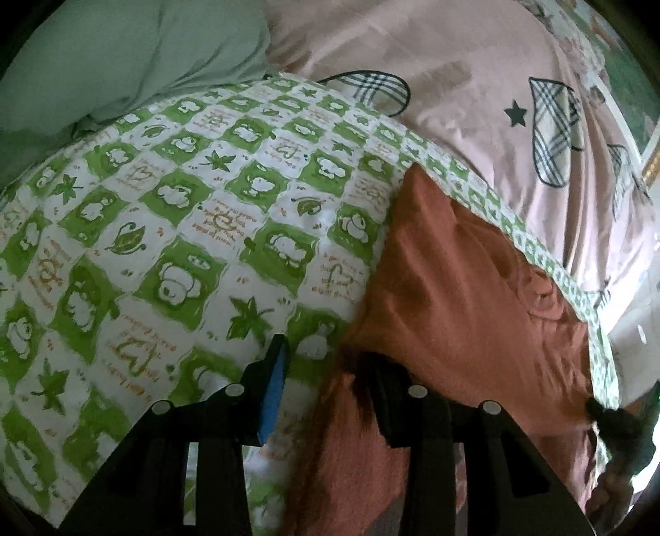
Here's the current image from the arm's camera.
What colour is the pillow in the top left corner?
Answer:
The pillow is a muted grey-green.
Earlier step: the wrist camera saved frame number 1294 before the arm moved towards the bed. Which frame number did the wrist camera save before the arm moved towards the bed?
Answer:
It saved frame number 1294.
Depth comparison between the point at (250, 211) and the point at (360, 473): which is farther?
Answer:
The point at (250, 211)
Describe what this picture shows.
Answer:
Black gripper jaws are in front of a bed where a reddish-brown garment lies on a patterned sheet, with a pillow and a pale pink cloth with dark shapes behind.
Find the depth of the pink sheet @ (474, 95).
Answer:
25.0 centimeters
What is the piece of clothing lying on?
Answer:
It is lying on a sheet printed with little animals and leaves.
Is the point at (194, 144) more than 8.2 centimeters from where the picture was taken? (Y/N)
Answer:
Y
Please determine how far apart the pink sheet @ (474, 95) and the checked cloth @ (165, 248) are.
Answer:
41.4 centimeters
